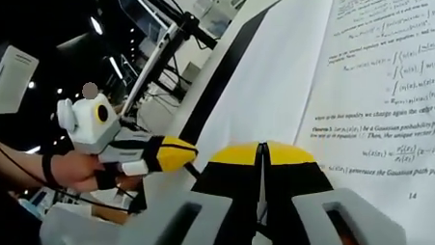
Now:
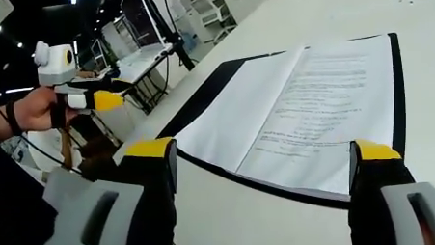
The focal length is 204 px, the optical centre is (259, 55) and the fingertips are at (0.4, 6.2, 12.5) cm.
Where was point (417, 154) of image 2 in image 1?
out of view
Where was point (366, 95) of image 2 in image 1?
out of view
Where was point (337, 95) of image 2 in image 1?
out of view
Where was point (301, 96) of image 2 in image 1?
[373, 15]
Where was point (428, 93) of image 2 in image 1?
out of view
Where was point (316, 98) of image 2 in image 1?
[408, 7]
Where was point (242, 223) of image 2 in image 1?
out of view
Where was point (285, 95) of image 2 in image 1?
[340, 25]
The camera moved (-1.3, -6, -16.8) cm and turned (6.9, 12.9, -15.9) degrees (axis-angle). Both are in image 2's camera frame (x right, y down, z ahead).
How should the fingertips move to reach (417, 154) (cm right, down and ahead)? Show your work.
Same point in image 1: out of view, so can't triangulate
Depth by eye ≈ 14.7 cm
Right of the camera ≈ 16.6 cm
Down from the camera ≈ 10.4 cm
Offset = (right, down, depth) − fingertips = (16.6, 10.4, 14.7) − (0.4, 6.2, 12.5) = (16.2, 4.2, 2.2) cm
Would closing now pinch that exact spot? no
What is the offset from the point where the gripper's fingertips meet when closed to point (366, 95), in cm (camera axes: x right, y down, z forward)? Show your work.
Same point in image 1: out of view, so can't triangulate
Depth by eye ≈ 24.9 cm
Right of the camera ≈ 14.6 cm
Down from the camera ≈ 5.4 cm
Offset = (right, down, depth) − fingertips = (14.6, 5.4, 24.9) − (0.4, 6.2, 12.5) = (14.2, -0.8, 12.4) cm
Would closing now pinch that exact spot? no
